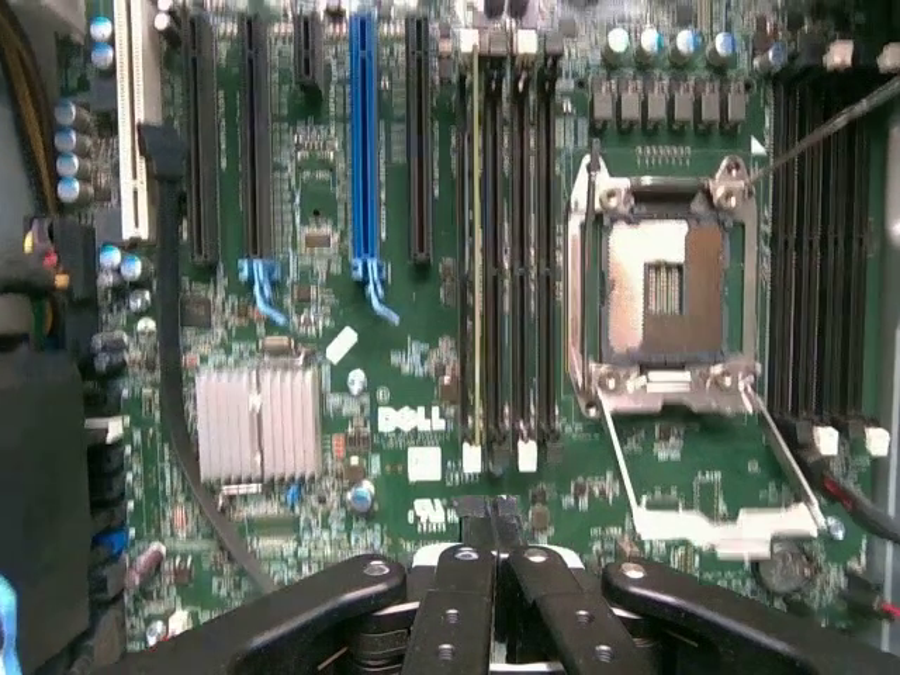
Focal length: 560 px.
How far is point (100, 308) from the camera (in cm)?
21.1
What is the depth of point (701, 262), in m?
0.22
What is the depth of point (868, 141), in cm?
21.8
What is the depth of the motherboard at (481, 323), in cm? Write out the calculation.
Physical size ≈ 30.9 cm
Edge pixels: (102, 325), (877, 321)
Size in the image = √((877 − 102)² + (325 − 321)²) = 775 px
Depth = focal length × physical size ÷ size in the image = 560 × 30.9 ÷ 775 = 22.3 cm
